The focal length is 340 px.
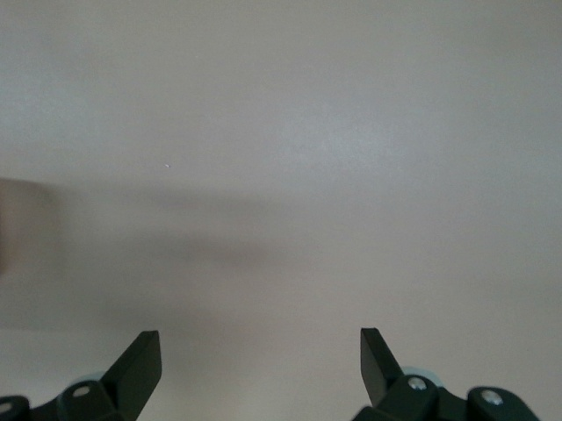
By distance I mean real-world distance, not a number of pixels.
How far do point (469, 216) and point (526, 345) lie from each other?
25.8 centimetres

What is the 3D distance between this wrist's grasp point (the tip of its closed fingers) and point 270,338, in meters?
0.455

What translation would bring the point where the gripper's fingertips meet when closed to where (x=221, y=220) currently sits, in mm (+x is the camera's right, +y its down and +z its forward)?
(-91, -45, 398)

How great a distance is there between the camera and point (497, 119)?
538 millimetres

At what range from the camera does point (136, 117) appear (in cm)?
53.9

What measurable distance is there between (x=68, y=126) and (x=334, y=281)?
0.502 meters

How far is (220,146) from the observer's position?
0.545 m

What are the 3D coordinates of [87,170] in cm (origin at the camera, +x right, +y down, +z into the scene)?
(-31.9, -6.7, 55.0)

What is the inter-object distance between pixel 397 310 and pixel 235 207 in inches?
12.86

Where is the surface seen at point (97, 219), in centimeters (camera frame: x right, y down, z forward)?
(-30.9, 1.3, 56.1)

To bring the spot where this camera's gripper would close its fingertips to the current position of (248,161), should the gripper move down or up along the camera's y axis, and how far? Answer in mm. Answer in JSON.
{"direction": "up", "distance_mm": 140}

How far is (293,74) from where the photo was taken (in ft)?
1.738

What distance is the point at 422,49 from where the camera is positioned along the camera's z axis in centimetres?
52.4

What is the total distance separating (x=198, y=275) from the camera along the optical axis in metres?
0.574

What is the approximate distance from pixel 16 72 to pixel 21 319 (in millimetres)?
411

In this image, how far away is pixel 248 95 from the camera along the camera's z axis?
53.4 cm

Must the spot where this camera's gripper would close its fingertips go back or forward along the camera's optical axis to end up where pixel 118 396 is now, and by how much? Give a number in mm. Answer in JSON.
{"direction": "back", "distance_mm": 50}

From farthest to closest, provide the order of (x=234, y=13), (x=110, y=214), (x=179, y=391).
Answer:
1. (x=179, y=391)
2. (x=110, y=214)
3. (x=234, y=13)

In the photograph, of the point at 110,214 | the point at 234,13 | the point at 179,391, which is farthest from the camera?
the point at 179,391

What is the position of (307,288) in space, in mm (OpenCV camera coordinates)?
(42, 130, 577)

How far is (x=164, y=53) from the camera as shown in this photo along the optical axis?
0.525m

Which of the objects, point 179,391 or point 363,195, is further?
point 179,391

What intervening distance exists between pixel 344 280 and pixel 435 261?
156 millimetres

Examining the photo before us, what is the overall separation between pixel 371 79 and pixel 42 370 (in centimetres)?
75.1

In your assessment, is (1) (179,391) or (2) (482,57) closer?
(2) (482,57)

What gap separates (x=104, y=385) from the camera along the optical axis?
0.369 ft
